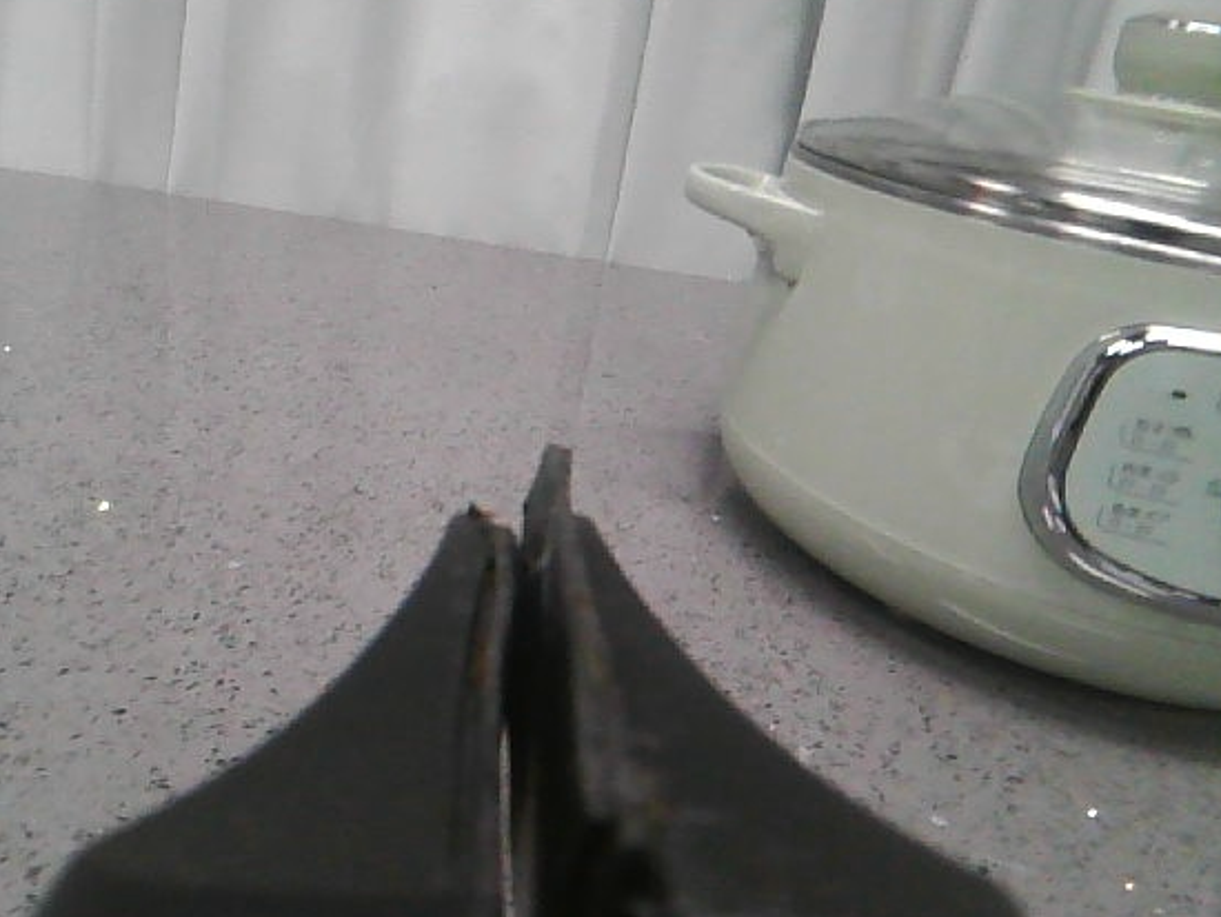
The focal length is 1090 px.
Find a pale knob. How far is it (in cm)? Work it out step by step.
Pixel: (1179, 58)
Opposite edges: (1174, 98), (1185, 19)
Apparent size = √((1185 - 1174)² + (98 - 19)²) = 80 px
Physical size ≈ 2.5 cm
Distance from the camera = focal length × physical size / apparent size = 1090 × 2.5 / 80 = 34.1 cm
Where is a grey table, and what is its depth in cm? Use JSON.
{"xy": [156, 438], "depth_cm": 39.9}
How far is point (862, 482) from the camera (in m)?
0.329
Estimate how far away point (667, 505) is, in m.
0.408
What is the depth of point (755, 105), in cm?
75.5
